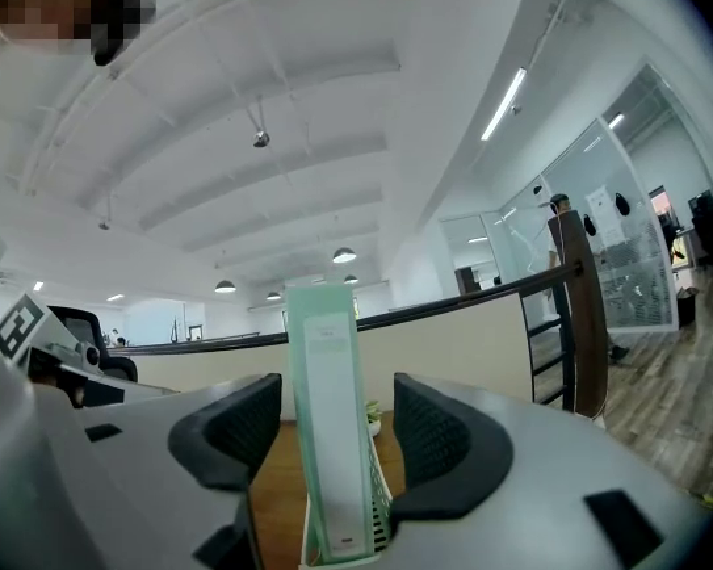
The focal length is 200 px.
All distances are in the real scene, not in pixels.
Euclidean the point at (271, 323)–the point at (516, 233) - 21 feet.
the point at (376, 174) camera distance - 12 feet.
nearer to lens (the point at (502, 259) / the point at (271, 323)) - The point at (502, 259).
